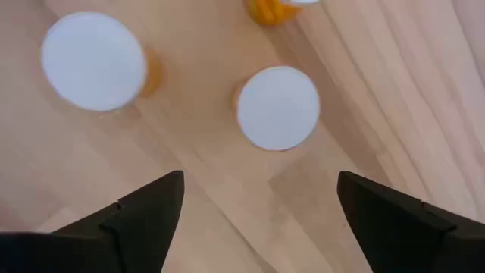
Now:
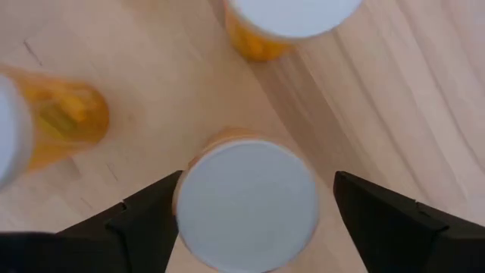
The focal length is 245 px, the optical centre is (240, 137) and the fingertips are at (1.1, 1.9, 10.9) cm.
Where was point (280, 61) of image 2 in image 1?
[284, 26]
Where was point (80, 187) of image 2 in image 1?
[142, 126]
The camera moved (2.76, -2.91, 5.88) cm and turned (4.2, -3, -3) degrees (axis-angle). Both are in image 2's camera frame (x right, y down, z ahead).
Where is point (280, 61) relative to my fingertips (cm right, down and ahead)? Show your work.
In image 1: (284, 26)
Lens distortion: small
Corrected for the turn = (284, 26) rotated by (-4.2, 3, 3) degrees = (301, 49)
Disparity in x = 301 - 280 = 21 px
Pixels from centre = 301 - 240 = 61 px
Depth = (focal length · move right - pixels from centre · move ahead) / disparity = (245 · 2.76 - 61 · 5.88) / 21 = (676.2 - 358.68) / 21 = 317.52 / 21 = 15.1 cm
Right of the camera = (x - centre x) · depth / focal length = (280 - 240) · 15.1 / 245 = 2.5 cm
Down from the camera = (y - centre y) · depth / focal length = (61 - 137) · 15.1 / 245 = -4.7 cm
From the fingertips = (right, down, depth) - fingertips = (2.5, -4.7, 15.1) - (1.1, 1.9, 10.9) = (1.4, -6.6, 4.2) cm
If I closed now, would that point be between the fingertips? no
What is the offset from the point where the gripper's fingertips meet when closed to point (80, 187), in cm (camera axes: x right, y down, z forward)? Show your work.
In image 1: (142, 126)
Lens distortion: small
Corrected for the turn = (142, 126) rotated by (-4.2, 3, 3) degrees = (157, 139)
Disparity in x = 157 - 80 = 77 px
Pixels from centre = 157 - 240 = -83 px
Depth = (focal length · move right - pixels from centre · move ahead) / disparity = (245 · 2.76 - (-83) · 5.88) / 77 = (676.2 - (-488.04)) / 77 = 1164.24 / 77 = 15.1 cm
Right of the camera = (x - centre x) · depth / focal length = (80 - 240) · 15.1 / 245 = -9.9 cm
Down from the camera = (y - centre y) · depth / focal length = (187 - 137) · 15.1 / 245 = 3.1 cm
From the fingertips = (right, down, depth) - fingertips = (-9.9, 3.1, 15.1) - (1.1, 1.9, 10.9) = (-11.0, 1.2, 4.2) cm
If I closed now, would that point be between the fingertips? no
